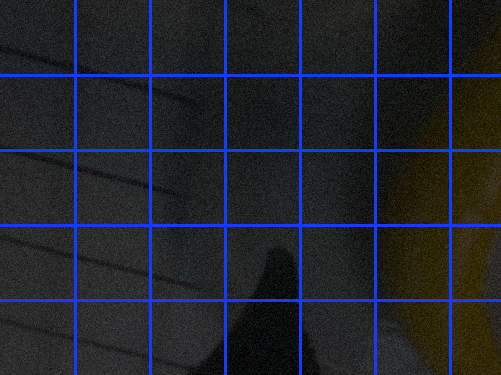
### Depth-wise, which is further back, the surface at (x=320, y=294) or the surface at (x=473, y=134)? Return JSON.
{"value": "surface at (x=320, y=294)"}

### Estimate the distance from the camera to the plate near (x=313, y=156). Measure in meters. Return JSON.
{"value_m": 0.206}

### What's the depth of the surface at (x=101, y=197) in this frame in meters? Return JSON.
{"value_m": 0.210}

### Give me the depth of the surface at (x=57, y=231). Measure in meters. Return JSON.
{"value_m": 0.213}

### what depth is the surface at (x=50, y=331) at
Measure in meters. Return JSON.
{"value_m": 0.224}

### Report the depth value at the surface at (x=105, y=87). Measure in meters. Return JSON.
{"value_m": 0.197}

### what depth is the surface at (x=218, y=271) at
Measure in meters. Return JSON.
{"value_m": 0.221}

